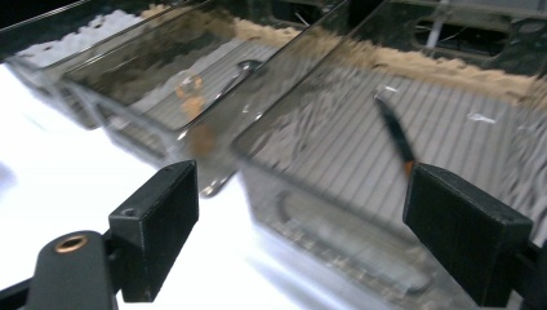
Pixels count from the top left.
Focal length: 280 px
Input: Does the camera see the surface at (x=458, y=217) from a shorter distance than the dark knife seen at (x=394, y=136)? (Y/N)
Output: Y.
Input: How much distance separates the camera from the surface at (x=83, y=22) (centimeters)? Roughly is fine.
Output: ~39 cm.
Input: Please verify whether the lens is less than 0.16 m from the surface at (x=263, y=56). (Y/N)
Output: N.
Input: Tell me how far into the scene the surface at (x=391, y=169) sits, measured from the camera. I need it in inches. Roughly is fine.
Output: ~9 in.
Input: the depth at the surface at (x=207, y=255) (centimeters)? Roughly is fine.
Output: ~20 cm.
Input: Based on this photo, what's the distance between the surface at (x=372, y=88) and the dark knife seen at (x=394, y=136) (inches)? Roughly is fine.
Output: ~3 in.
